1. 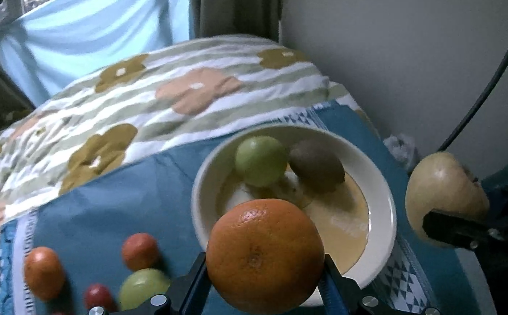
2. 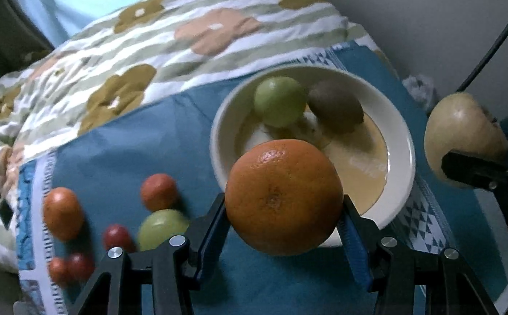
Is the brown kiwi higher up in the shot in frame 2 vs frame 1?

yes

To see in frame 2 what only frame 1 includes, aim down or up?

up

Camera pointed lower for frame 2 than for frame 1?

yes

